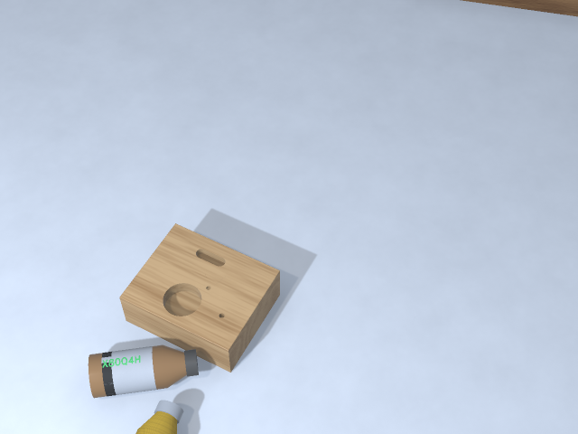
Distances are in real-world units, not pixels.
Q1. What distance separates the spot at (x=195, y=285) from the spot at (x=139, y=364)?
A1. 0.12 meters

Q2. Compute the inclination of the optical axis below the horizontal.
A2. 53°

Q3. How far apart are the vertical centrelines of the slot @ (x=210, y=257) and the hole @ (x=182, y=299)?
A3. 0.07 meters

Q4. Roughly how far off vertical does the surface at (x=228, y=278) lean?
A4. 90°

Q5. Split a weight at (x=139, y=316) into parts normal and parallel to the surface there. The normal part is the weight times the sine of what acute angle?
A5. 0°

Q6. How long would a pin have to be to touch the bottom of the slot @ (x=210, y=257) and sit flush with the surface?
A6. 0.01 meters

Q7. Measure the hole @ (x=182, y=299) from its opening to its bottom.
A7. 0.02 meters

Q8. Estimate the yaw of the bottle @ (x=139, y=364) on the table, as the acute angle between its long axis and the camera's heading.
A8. 81°

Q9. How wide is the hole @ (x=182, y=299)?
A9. 0.05 meters

